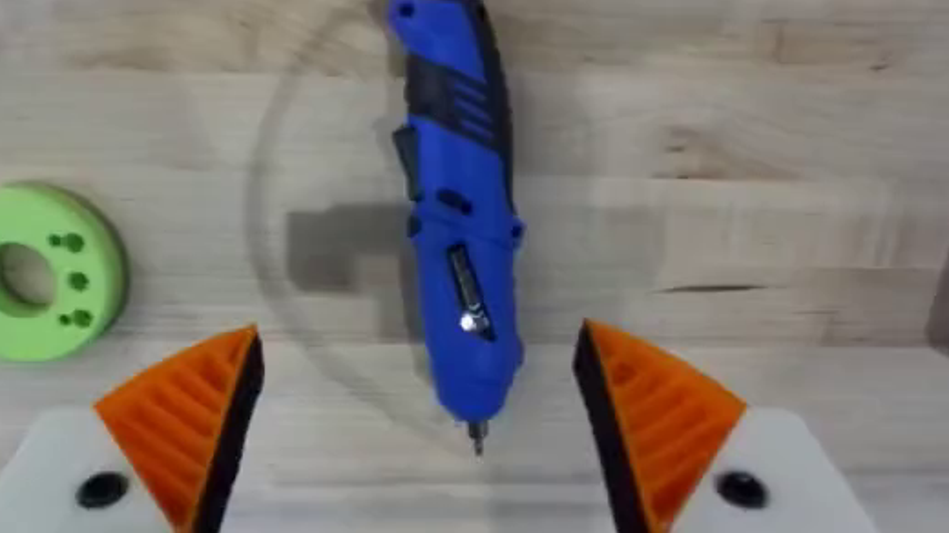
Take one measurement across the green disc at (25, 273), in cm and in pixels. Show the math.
Actual span ≈ 8.8 cm
Edges: (25, 185), (25, 360)
Span in pixels = 360 − 185 = 175 px
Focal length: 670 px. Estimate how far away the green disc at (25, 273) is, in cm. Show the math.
Distance from the camera = focal length × actual span ÷ span in pixels = 670 × 8.8 ÷ 175 = 33.7 cm
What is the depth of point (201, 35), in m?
0.32
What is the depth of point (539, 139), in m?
0.34
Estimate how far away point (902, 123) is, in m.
0.34
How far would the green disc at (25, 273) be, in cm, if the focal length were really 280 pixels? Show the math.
Distance from the camera = focal length × actual span ÷ span in pixels = 280 × 8.8 ÷ 175 = 14.1 cm
